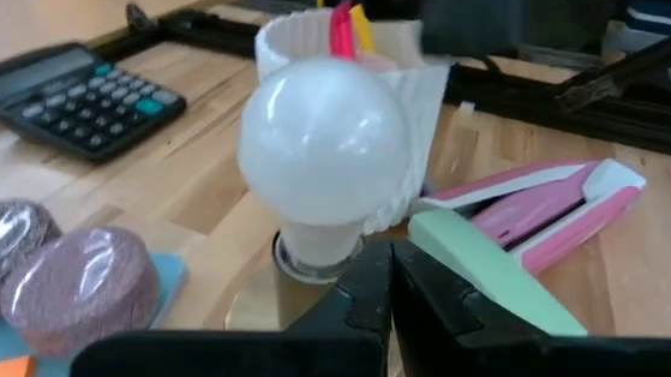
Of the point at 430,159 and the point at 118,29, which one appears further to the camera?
the point at 118,29

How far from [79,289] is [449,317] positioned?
0.178 m

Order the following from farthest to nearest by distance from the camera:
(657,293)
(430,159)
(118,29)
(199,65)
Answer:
(118,29) > (199,65) > (430,159) > (657,293)

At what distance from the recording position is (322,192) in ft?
0.373

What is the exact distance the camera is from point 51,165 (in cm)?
31.8

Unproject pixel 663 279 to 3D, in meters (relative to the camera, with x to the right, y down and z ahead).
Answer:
(0.223, 0.062, 0.259)

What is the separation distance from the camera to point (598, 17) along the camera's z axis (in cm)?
14.3

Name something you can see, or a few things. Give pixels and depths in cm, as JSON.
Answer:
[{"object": "lightbulb", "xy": [327, 145], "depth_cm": 11.0}]

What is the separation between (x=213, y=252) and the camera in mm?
257

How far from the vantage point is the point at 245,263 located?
0.826 feet

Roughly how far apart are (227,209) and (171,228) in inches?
1.60

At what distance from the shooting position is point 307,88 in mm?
115

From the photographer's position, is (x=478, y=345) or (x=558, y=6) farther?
(x=558, y=6)

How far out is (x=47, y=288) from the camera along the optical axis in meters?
0.175

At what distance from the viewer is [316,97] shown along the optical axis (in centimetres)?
11.4

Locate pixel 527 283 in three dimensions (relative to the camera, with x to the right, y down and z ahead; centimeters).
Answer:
(9.5, 4.7, 19.0)

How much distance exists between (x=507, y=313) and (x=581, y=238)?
0.238 meters

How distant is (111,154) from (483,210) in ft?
0.968
